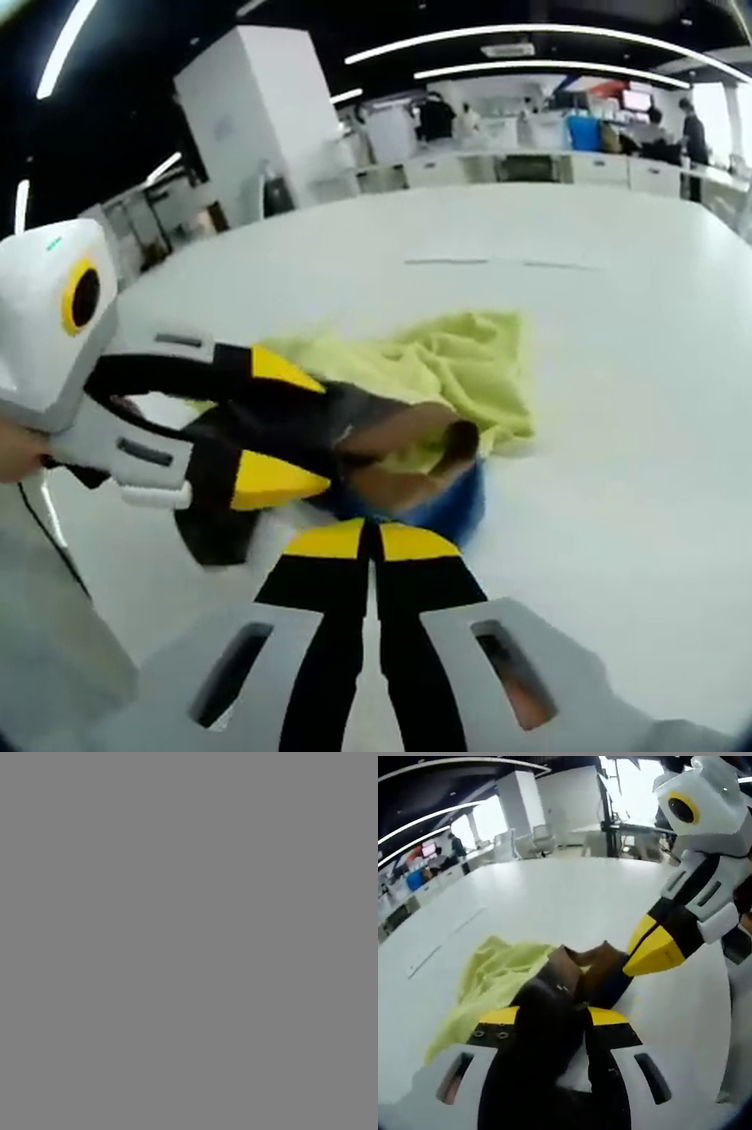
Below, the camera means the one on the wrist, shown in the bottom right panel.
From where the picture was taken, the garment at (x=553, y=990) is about 12.3 cm away.
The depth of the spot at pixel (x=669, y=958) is 9.9 cm.
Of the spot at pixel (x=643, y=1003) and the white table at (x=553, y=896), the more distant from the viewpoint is the white table at (x=553, y=896).
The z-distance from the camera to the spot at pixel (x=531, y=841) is 311.2 cm.
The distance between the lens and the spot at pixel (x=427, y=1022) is 17.2 cm.
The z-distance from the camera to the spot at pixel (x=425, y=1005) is 19.7 cm.
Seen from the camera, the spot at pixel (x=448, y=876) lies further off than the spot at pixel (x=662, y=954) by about 161.4 cm.
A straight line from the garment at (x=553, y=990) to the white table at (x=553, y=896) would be 31.1 cm long.
